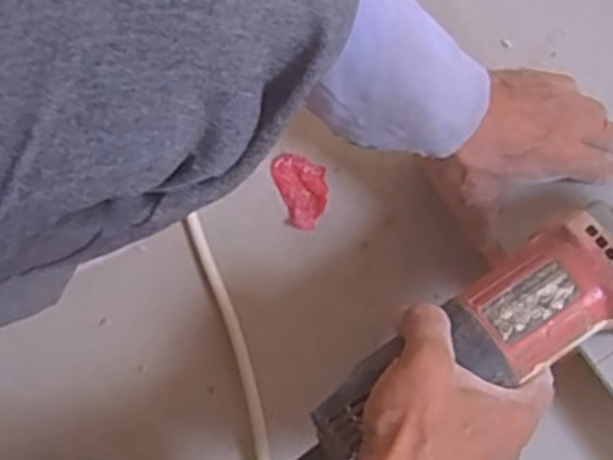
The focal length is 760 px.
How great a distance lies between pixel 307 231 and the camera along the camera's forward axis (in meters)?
0.557

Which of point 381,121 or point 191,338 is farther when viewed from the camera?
point 191,338

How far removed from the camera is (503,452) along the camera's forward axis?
36.8 centimetres

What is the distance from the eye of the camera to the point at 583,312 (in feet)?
1.278

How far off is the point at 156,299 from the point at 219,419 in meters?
0.096

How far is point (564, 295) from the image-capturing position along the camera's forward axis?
0.389m

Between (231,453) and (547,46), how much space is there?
394mm

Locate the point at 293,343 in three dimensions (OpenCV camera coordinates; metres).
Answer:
(-0.009, 0.080, 0.538)

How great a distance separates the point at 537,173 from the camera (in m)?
0.450

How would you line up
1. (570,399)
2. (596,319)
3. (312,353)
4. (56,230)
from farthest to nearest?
(312,353) > (570,399) > (596,319) > (56,230)

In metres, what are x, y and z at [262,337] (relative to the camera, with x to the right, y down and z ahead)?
(-0.030, 0.075, 0.540)

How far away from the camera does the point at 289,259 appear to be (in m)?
0.553

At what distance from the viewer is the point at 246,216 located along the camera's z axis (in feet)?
1.844

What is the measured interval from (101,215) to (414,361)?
15.8 centimetres

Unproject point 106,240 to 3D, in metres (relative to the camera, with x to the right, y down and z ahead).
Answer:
(-0.081, 0.005, 0.325)

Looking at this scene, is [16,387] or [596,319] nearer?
[596,319]

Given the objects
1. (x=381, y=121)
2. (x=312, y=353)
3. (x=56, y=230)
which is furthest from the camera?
(x=312, y=353)

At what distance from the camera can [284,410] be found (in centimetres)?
52.1

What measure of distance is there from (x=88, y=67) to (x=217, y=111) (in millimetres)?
39

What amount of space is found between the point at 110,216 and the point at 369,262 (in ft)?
0.919

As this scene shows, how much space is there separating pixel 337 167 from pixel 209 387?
183 millimetres

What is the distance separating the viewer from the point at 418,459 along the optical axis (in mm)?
339
